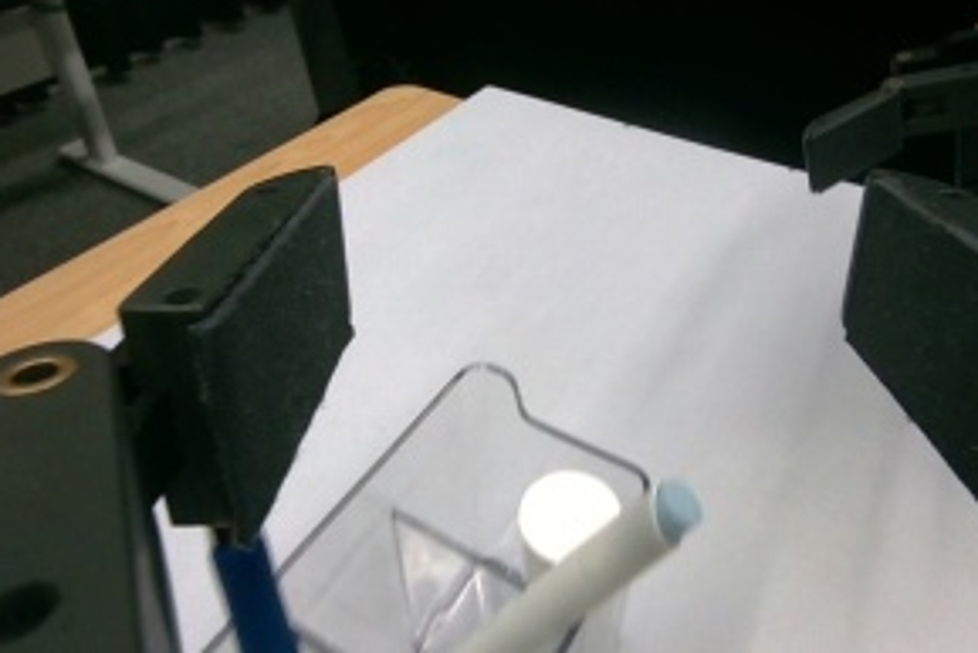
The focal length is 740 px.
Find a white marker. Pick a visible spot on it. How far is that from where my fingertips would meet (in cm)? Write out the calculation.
Where the fingertips would meet: pixel (576, 215), depth ≈ 10.8 cm
White marker: pixel (641, 536), depth ≈ 15.3 cm
Forward = object depth - fingertip depth = 15.3 - 10.8 = 4.5 cm
Right of the fingertips ≈ 1.5 cm
Down from the fingertips ≈ 6.5 cm
Distance = sqrt(forward^2 + right^2 + down^2) = sqrt(4.5^2 + 1.5^2 + 6.5^2) = 8.0 cm
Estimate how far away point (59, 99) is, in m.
2.07
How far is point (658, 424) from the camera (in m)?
0.33
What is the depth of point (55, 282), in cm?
42.9
